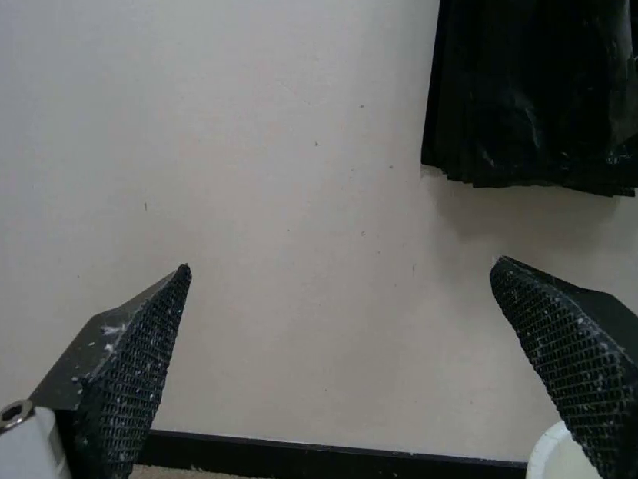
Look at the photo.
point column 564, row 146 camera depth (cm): 45
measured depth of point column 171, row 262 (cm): 58
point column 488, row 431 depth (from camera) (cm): 60
